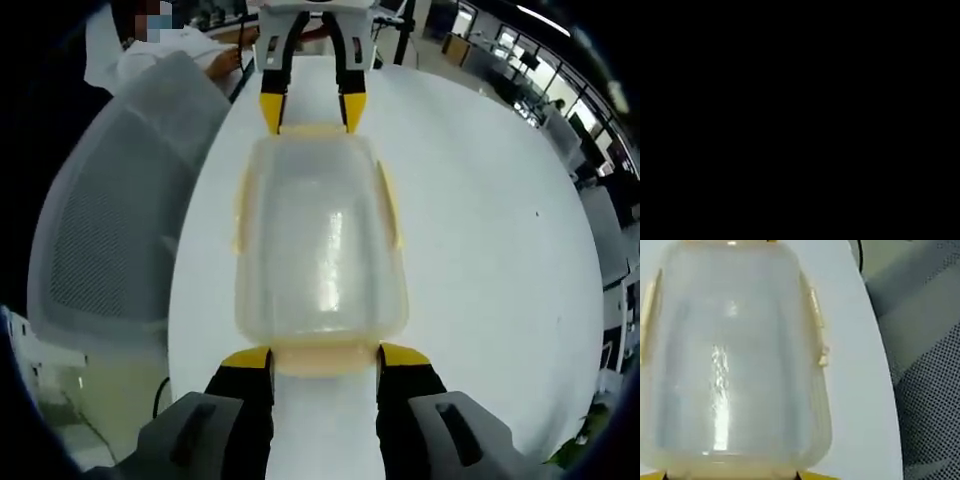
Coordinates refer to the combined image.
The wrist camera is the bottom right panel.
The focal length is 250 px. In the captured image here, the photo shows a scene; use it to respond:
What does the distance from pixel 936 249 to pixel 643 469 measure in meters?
0.362

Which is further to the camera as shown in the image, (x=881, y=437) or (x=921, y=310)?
(x=921, y=310)

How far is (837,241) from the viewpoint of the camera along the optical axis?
35.4 centimetres

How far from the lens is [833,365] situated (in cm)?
24.6

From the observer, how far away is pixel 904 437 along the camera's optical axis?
261 millimetres

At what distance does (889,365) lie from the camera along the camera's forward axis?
0.987ft

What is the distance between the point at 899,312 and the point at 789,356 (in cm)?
18.3

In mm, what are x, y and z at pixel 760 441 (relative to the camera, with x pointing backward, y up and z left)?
(-159, -53, 24)

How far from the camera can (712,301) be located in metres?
0.189

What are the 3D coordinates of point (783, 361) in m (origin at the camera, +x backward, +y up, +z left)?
(-0.187, -0.001, 0.012)

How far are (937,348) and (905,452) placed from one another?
0.117m

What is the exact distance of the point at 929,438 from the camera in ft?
0.777

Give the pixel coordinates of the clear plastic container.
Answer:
(726, 359)

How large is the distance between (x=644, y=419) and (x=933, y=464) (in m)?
0.268

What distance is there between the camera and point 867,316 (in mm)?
291

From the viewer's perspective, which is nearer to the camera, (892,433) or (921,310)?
(892,433)

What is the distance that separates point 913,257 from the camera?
10.48 inches

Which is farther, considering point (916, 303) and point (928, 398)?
point (916, 303)
